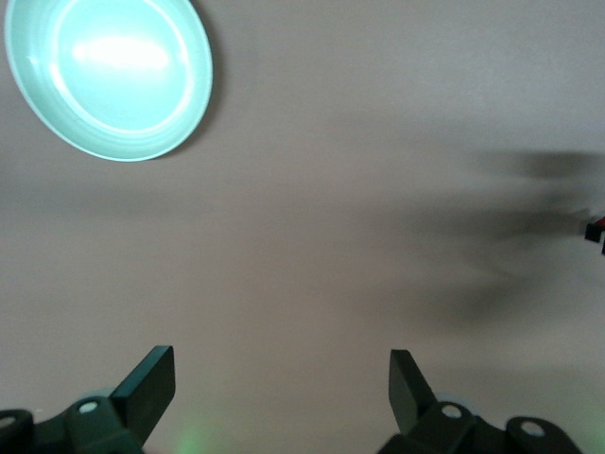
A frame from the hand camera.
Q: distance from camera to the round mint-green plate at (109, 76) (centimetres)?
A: 38.9
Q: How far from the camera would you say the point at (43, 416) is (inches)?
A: 22.3
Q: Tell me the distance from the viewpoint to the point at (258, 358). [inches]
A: 21.4
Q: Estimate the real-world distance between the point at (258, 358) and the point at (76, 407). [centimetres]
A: 46.2
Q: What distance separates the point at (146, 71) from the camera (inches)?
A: 15.3
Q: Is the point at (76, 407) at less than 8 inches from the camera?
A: yep
